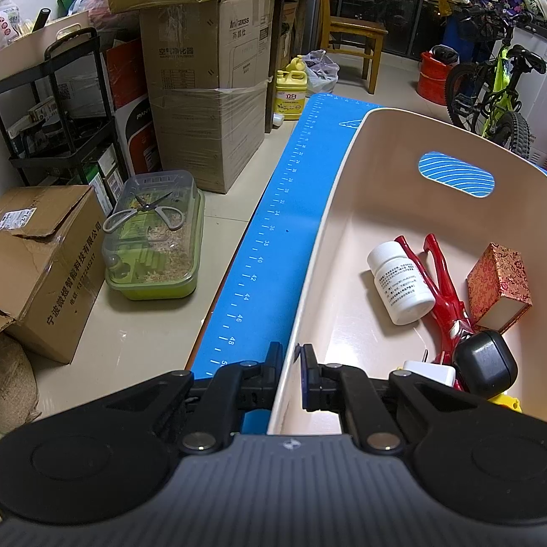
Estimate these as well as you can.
Determine the length of the white pill bottle. Answer in a sentence. The estimated length of the white pill bottle is 0.067 metres.
Do you know how wide the white pill bottle is? Answer in a sentence. From the image, the width of the white pill bottle is estimated at 0.035 metres.
Okay, the black case versus the red patterned box: which one's closer to the camera? Answer in a sentence. When the black case and the red patterned box are compared by distance to the camera, the closer is the black case.
The white pill bottle seen at (401,283) is how far from the black case seen at (485,367)? Answer in a sentence. A string stretched from the black case to the white pill bottle would measure 0.087 metres.
